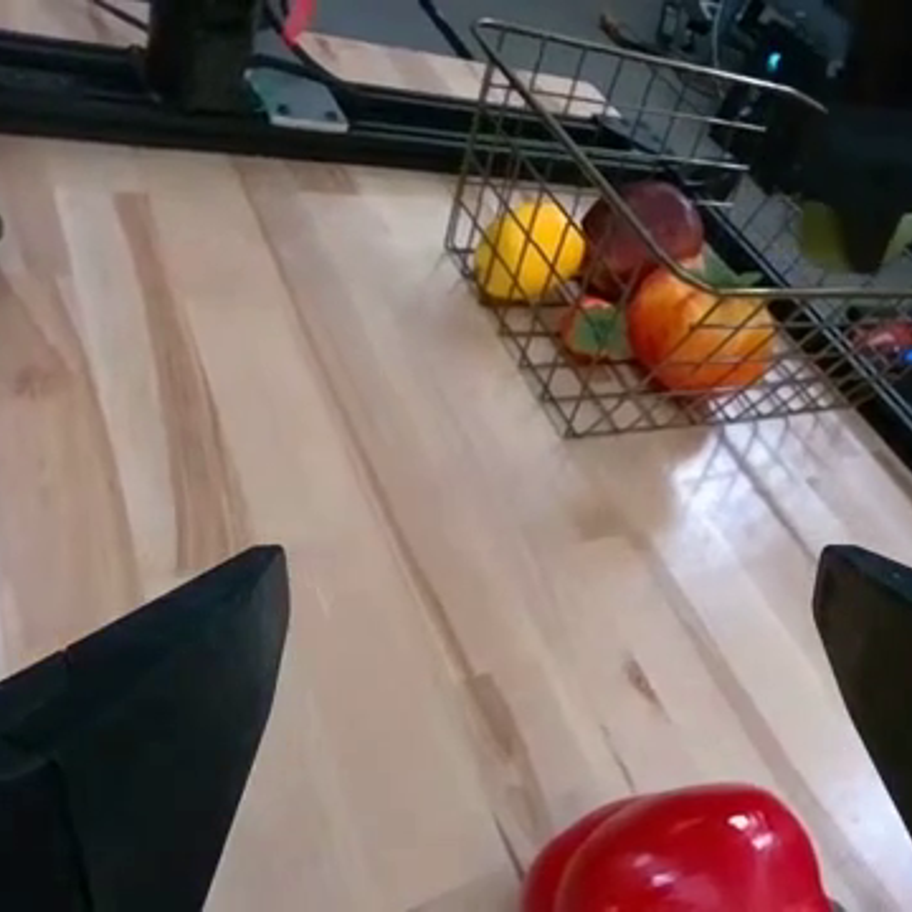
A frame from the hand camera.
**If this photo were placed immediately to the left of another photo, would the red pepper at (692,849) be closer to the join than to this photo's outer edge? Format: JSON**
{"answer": "yes"}

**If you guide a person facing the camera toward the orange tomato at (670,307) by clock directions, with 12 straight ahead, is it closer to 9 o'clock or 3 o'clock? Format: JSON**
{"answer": "9 o'clock"}

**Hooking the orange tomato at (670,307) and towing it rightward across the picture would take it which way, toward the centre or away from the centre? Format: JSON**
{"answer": "away from the centre"}

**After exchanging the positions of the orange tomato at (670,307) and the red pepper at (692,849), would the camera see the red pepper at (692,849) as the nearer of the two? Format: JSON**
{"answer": "no"}

